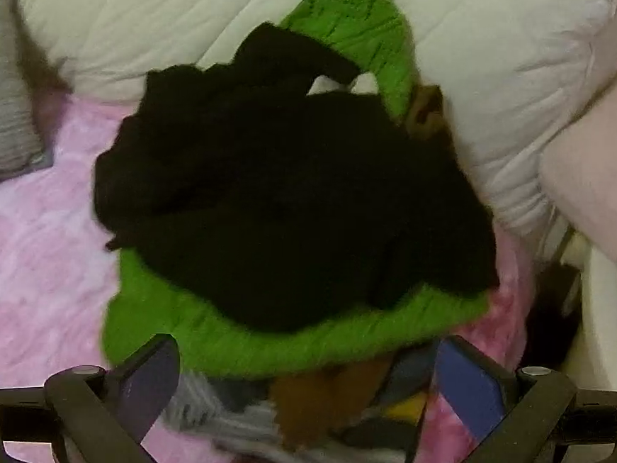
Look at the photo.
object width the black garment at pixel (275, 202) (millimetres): 189
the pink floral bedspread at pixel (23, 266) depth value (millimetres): 580
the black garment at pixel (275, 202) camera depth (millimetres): 377
